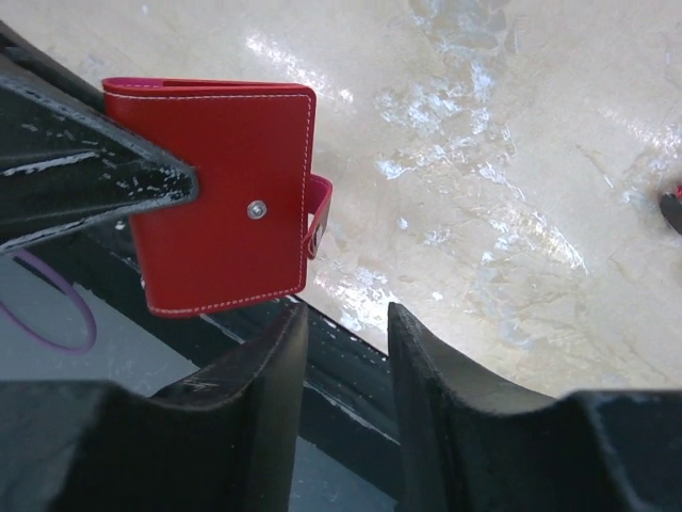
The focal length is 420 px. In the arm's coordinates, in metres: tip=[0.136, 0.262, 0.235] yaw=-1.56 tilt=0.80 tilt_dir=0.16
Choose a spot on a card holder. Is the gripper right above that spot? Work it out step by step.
Card holder: pixel (218, 192)
Going straight down, the gripper lands at: (386, 261)
Error right in the picture ≈ -0.055 m
Error up in the picture ≈ 0.044 m
Picture right, in the arm's axes = (cos(yaw), sin(yaw)) = (cos(-1.56), sin(-1.56)) = (0.011, -1.000)
Picture up, in the arm's axes = (-sin(yaw), cos(yaw)) = (1.000, 0.011)
Move = error right * picture right + error up * picture up = -0.055 * (0.011, -1.000) + 0.044 * (1.000, 0.011) = (0.043, 0.055) m
Target = tip + move = (0.136, 0.262) + (0.043, 0.055) = (0.179, 0.317) m
Length of the move = sqrt(0.043^2 + 0.055^2) = 0.070 m
Lined up (within 0.02 m)? 0.070 >= 0.02, so no
